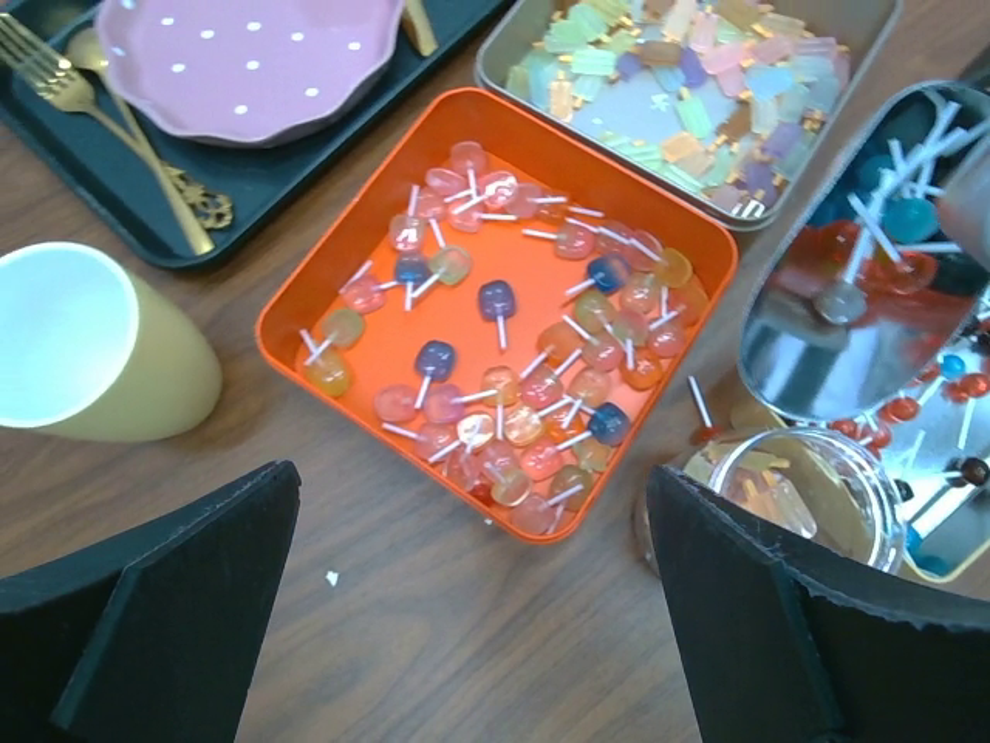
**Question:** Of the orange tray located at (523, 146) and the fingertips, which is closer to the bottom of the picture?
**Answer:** the fingertips

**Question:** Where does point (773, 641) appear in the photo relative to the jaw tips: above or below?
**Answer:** below

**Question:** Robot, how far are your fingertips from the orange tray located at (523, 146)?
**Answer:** roughly 25.3 centimetres

